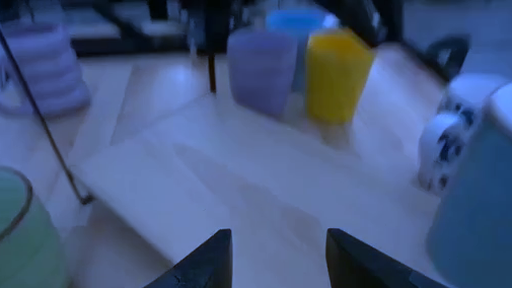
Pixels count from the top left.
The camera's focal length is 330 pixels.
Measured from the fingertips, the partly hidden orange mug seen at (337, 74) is 14.0 inches away.
